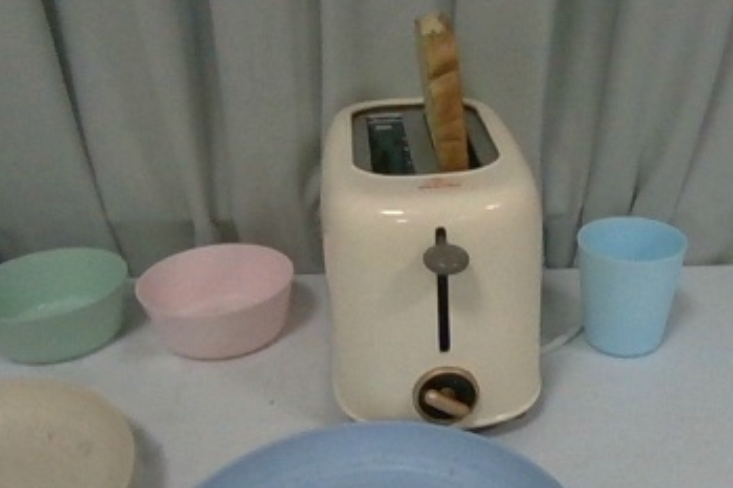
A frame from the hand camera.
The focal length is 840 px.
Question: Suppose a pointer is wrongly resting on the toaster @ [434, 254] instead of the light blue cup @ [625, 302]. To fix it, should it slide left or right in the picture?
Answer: right

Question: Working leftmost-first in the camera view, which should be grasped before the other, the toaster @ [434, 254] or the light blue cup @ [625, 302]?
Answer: the toaster

